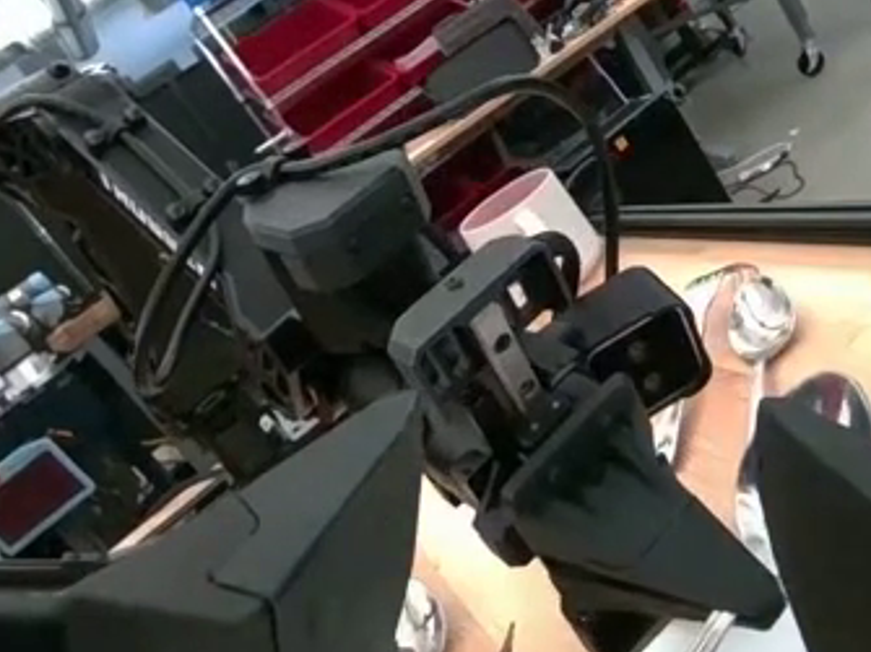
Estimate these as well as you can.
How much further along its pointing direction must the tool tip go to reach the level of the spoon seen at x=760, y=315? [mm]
325 mm
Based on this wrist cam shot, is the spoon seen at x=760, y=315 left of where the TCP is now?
nope
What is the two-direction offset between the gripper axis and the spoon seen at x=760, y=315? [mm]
right 122 mm, then down 122 mm
